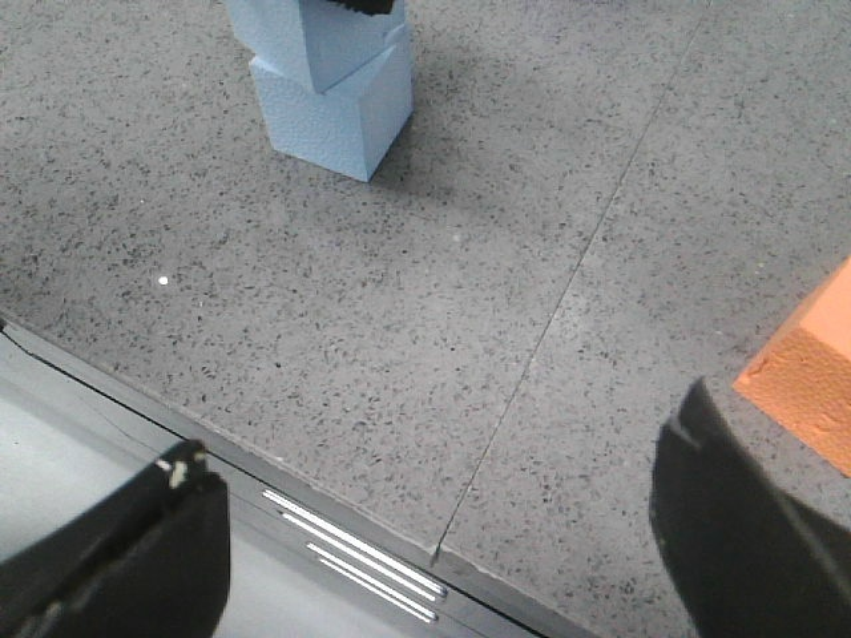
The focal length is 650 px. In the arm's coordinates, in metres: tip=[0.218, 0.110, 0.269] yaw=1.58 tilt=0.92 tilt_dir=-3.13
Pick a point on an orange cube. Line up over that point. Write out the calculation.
Orange cube: at (795, 379)
Spot straight below the gripper: (440, 608)
Offset right in the image ≈ 0.144 m
Offset up in the image ≈ 0.078 m
Image right, in the arm's axes = (cos(yaw), sin(yaw)) = (cos(1.58), sin(1.58)) = (-0.009, 1.000)
Image up, in the arm's axes = (-sin(yaw), cos(yaw)) = (-1.000, -0.009)
Move = offset right × image right + offset up × image up = 0.144 × (-0.009, 1.000) + 0.078 × (-1.000, -0.009) = (-0.079, 0.143) m
Target = tip + move = (0.218, 0.110) + (-0.079, 0.143) = (0.139, 0.253) m
Distance to move = √((-0.079)² + 0.143²) = 0.163 m
Already lined up (within 0.02 m)? 0.163 ≥ 0.02, so no
